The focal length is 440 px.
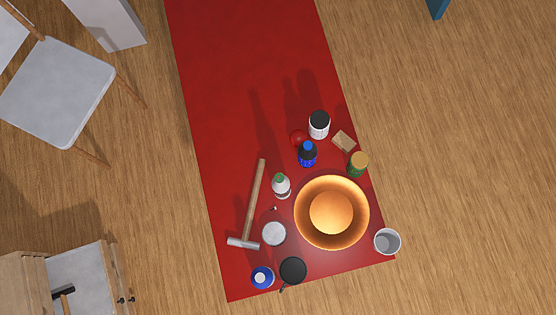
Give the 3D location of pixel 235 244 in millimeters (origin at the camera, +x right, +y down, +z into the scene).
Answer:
(-145, 293, 1486)

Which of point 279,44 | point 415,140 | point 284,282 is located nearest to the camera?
point 284,282

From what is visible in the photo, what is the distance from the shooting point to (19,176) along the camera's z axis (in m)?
2.37

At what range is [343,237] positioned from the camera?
148.8 centimetres

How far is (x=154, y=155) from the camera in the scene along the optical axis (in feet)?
7.76

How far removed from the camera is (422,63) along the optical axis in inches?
95.36

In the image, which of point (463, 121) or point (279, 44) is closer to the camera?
point (279, 44)

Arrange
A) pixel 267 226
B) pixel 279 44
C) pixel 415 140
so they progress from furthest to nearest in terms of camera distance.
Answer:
pixel 415 140 > pixel 279 44 > pixel 267 226

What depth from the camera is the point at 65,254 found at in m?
2.02

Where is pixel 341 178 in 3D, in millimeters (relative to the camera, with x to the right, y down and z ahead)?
(220, 74, 1531)

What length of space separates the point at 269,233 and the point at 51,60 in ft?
4.42

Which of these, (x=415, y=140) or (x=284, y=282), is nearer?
(x=284, y=282)

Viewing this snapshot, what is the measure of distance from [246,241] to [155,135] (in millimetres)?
1139

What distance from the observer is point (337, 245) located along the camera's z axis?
1.48 meters

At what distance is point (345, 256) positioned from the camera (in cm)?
148.1

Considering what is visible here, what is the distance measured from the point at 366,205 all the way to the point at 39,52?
5.378 ft

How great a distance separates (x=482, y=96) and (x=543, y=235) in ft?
2.52

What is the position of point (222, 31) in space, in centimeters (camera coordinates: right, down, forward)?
(-21.6, -49.0, 171.8)

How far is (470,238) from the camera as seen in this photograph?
85.67 inches

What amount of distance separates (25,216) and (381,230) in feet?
6.23

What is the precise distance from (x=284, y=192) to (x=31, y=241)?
158.8 centimetres

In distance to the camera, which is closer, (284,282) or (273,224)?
(284,282)

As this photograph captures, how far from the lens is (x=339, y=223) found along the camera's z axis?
59.28 inches
